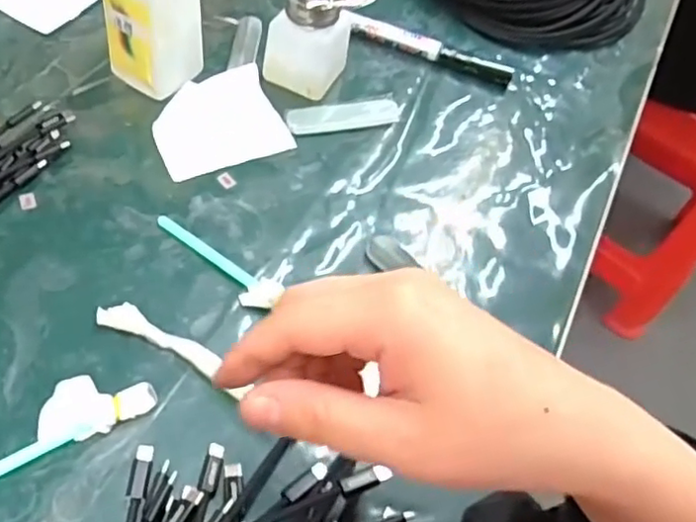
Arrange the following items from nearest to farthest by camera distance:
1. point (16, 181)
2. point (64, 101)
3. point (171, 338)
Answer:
1. point (171, 338)
2. point (16, 181)
3. point (64, 101)

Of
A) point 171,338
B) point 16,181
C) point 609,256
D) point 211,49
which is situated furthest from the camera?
point 609,256

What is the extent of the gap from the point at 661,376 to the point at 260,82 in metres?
1.18

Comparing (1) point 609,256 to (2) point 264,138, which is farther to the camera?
(1) point 609,256

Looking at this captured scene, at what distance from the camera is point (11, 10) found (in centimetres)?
49.0

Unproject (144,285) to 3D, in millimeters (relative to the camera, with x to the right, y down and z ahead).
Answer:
(-123, 15, 368)

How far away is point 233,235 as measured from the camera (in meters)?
0.40

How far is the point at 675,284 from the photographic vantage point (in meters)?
1.25

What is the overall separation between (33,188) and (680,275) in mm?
1181

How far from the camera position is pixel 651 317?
1320 mm

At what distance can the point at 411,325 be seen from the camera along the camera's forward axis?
192 mm

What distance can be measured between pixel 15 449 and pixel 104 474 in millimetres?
47

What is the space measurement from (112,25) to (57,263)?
17.5 cm

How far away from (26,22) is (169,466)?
38.7cm

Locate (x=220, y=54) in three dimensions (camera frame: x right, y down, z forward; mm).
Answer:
(-102, -165, 491)

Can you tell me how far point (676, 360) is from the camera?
134.6 centimetres

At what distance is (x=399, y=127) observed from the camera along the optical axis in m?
0.49

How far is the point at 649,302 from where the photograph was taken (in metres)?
1.30

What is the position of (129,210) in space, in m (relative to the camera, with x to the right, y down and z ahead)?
(-0.142, -0.033, 0.395)

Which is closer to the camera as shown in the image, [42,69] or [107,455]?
[107,455]

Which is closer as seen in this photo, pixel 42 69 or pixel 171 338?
pixel 171 338

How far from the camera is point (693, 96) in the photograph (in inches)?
44.85

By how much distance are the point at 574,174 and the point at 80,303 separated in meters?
0.35
